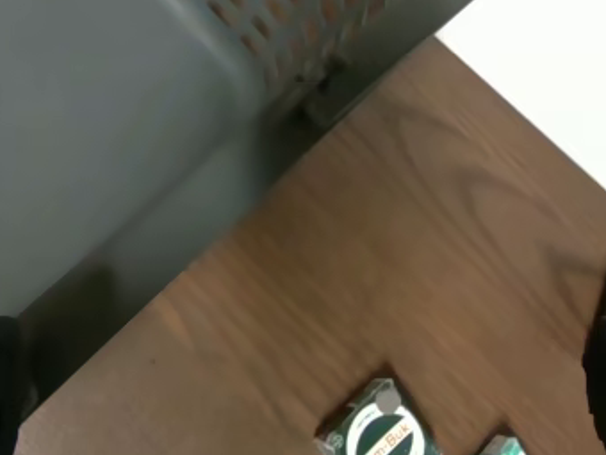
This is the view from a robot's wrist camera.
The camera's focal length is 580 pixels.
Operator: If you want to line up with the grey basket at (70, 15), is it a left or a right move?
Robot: Going by the photo, left.
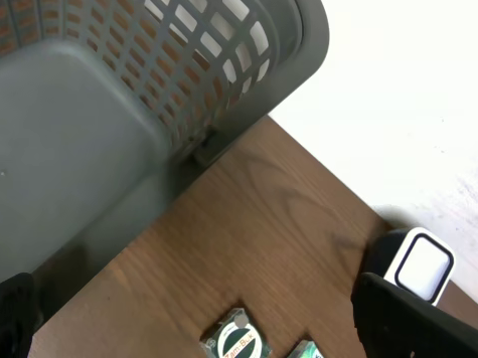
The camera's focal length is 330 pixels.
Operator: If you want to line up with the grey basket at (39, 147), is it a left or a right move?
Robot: Going by the photo, left.
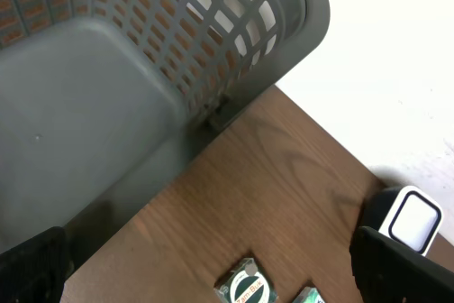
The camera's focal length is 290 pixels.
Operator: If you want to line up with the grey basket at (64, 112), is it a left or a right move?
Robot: Going by the photo, left.
